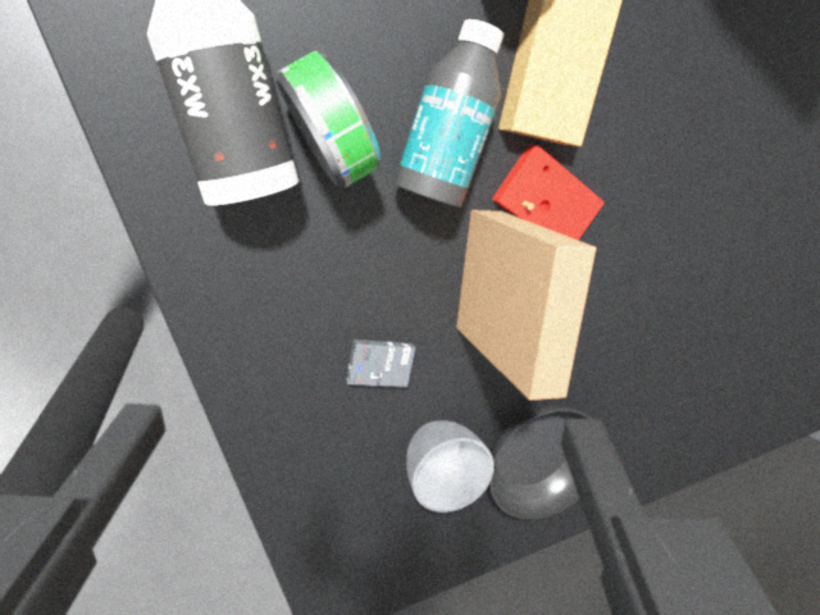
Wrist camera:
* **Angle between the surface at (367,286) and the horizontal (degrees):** 0
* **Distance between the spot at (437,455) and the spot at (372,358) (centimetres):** 13
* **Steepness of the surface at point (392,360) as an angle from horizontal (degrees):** 0
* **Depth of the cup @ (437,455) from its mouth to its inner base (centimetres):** 5
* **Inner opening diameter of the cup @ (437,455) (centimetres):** 7
